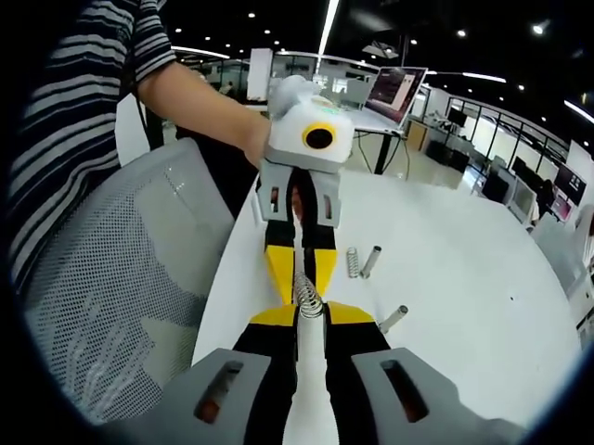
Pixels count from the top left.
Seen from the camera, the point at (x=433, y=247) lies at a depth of 34.5 centimetres.
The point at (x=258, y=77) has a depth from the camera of 405.4 centimetres.
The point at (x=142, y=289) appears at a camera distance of 15.7 centimetres.
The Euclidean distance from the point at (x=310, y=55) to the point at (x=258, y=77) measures 151.1 centimetres.
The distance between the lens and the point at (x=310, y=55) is 383.3 centimetres.
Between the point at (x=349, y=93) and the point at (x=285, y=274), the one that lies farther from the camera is the point at (x=349, y=93).
